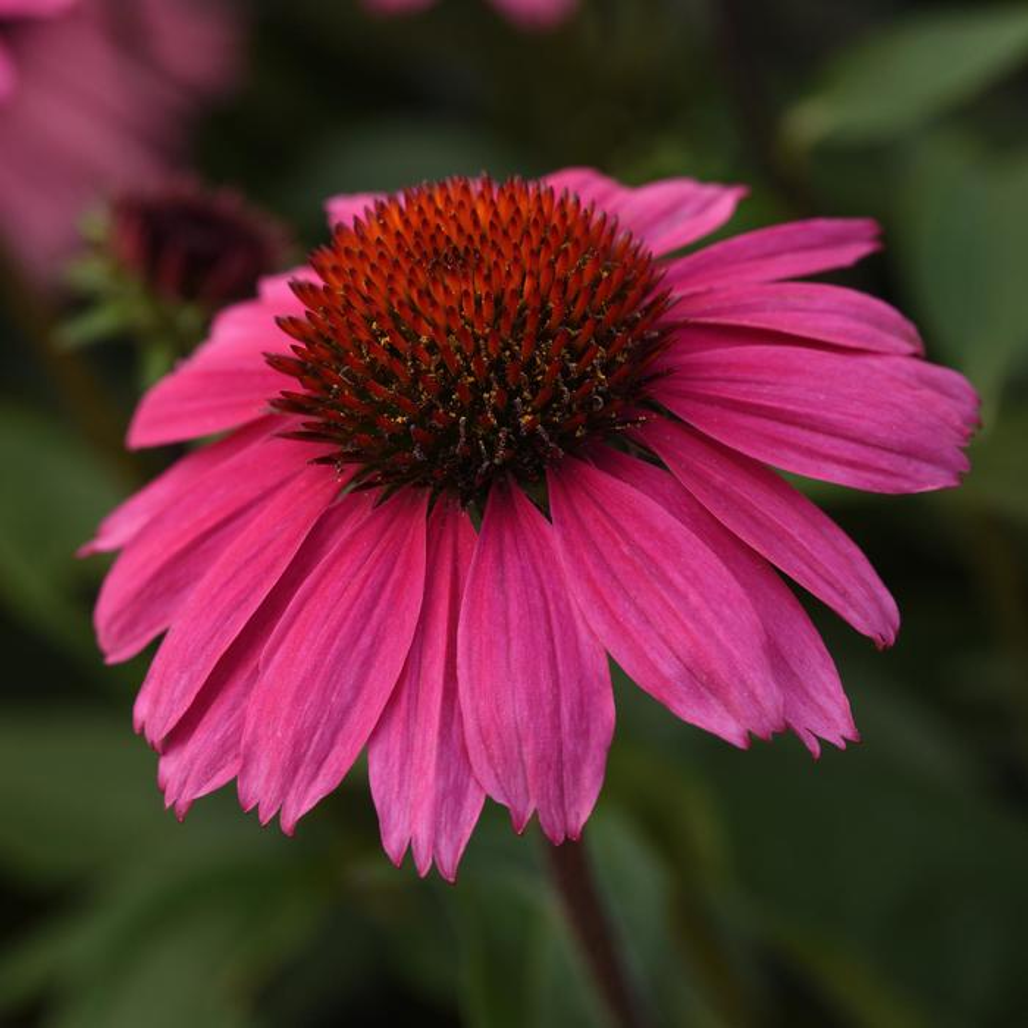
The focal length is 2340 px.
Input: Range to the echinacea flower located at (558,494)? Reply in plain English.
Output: The depth is 209 mm.
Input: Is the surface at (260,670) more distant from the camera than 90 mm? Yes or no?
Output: Yes
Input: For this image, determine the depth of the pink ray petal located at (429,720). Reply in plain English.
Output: Somewhere near 197 mm.
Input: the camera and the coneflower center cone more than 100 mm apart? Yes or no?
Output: Yes
